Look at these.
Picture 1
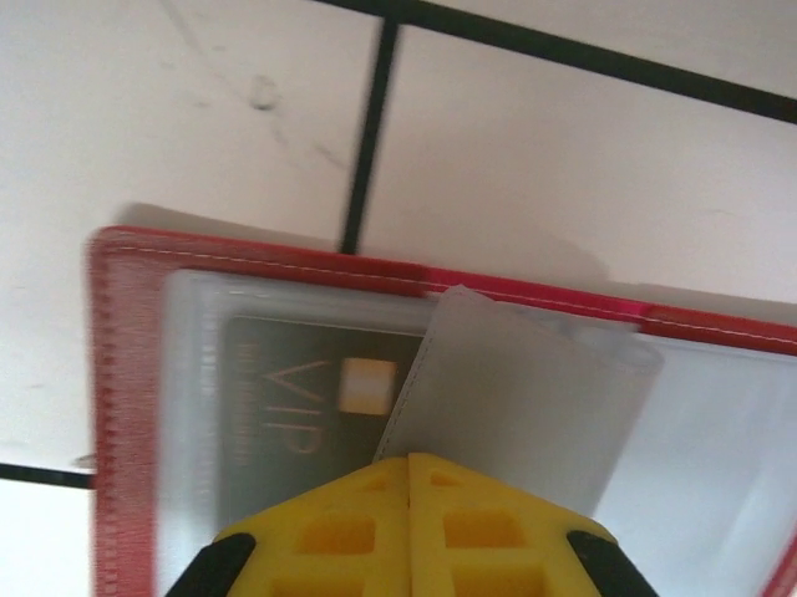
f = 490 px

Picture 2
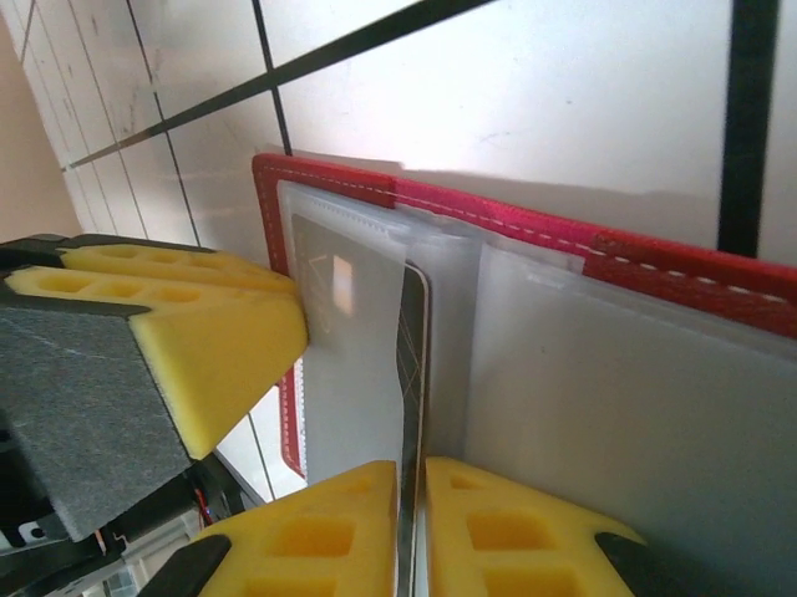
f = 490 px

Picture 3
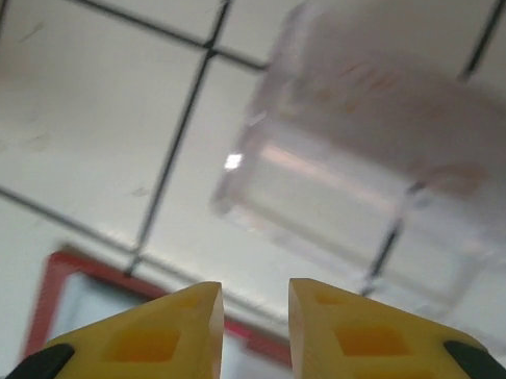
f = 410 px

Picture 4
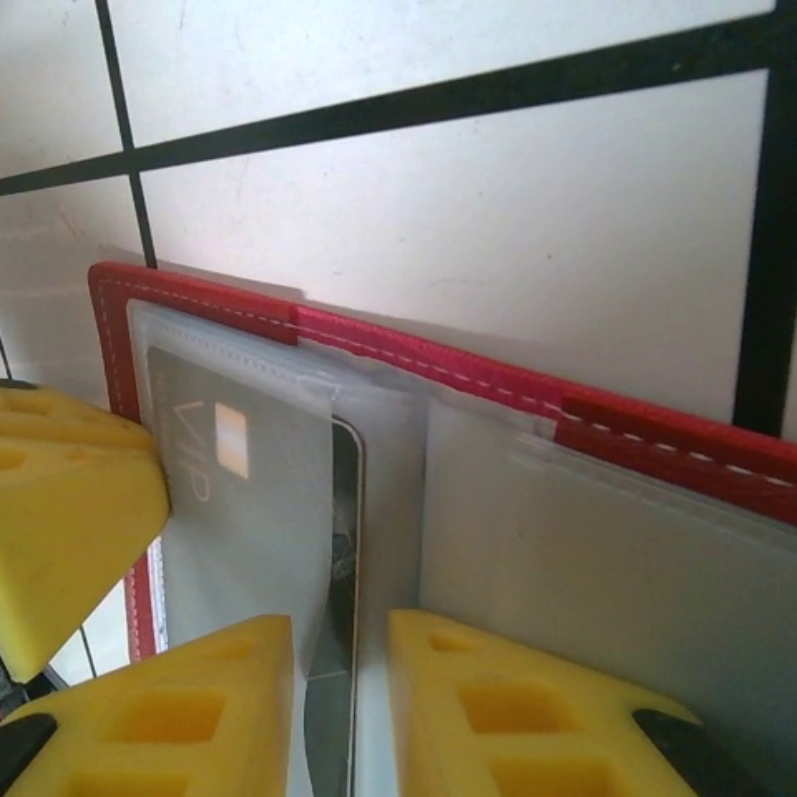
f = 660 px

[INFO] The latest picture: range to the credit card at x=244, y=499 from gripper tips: 2.7 cm
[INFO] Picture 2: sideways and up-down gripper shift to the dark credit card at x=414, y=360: 0.1 cm right / 2.2 cm up
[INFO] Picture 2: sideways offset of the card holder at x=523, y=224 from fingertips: 1.6 cm right
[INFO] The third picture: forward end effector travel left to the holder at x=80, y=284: 7.7 cm
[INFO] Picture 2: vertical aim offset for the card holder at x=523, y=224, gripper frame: 5.1 cm up
